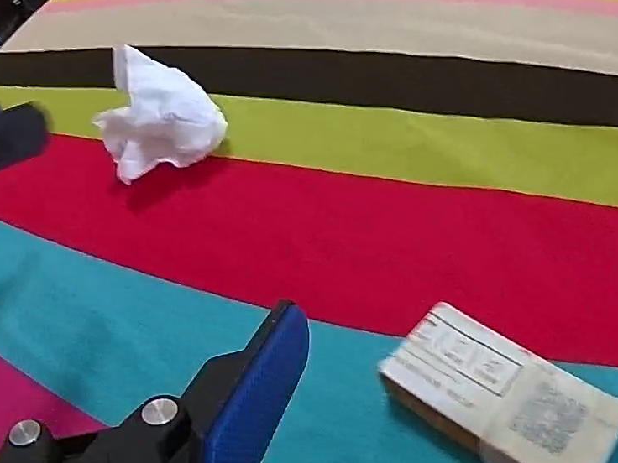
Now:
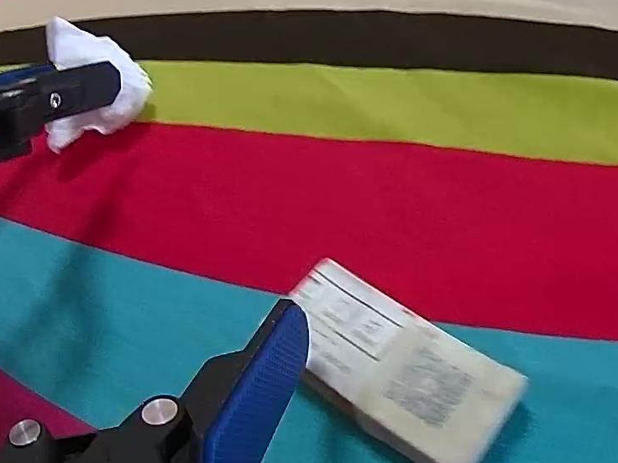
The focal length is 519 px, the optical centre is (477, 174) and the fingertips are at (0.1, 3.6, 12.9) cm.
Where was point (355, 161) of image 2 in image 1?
[445, 206]
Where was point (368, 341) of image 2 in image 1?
[490, 379]
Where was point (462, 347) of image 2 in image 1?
[576, 381]
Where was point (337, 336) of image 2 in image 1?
[460, 375]
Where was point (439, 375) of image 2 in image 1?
[558, 407]
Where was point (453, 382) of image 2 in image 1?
[570, 413]
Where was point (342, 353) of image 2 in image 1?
[466, 391]
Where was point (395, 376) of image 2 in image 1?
[518, 410]
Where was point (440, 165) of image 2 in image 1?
[529, 212]
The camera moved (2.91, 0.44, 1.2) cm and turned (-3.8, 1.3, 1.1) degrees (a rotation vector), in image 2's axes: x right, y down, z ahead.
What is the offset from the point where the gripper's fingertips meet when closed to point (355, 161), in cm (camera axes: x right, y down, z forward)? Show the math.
In image 1: (445, 206)
Lens distortion: small
Without the rotation = (445, 206) rotated by (3.8, -1.3, -1.1) degrees = (434, 172)
Shift in x = 434 - 355 = 79 px
Pixels from centre = 434 - 477 = -43 px
Depth = (focal length * move right - pixels from centre * move ahead) / shift = (519 * 2.91 - (-43) * 1.2) / 79 = (1510.29 - (-51.6)) / 79 = 1561.89 / 79 = 19.8 cm
Right of the camera = (x - centre x) * depth / focal length = (355 - 477) * 19.8 / 519 = -4.7 cm
Down from the camera = (y - centre y) * depth / focal length = (161 - 174) * 19.8 / 519 = -0.5 cm
Offset = (right, down, depth) - fingertips = (-4.7, -0.5, 19.8) - (0.1, 3.6, 12.9) = (-4.8, -4.1, 6.9) cm
Between the fingers? no
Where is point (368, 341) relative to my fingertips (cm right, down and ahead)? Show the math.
In image 1: (490, 379)
Lens distortion: small
Without the rotation = (490, 379) rotated by (3.8, -1.3, -1.1) degrees = (482, 340)
Shift in x = 482 - 368 = 114 px
Pixels from centre = 482 - 477 = 5 px
Depth = (focal length * move right - pixels from centre * move ahead) / shift = (519 * 2.91 - 5 * 1.2) / 114 = (1510.29 - 6) / 114 = 1504.29 / 114 = 13.2 cm
Right of the camera: about -2.9 cm
Down from the camera: about 4.5 cm
Offset = (right, down, depth) - fingertips = (-2.9, 4.5, 13.2) - (0.1, 3.6, 12.9) = (-3.0, 0.9, 0.3) cm
Between the fingers? maybe
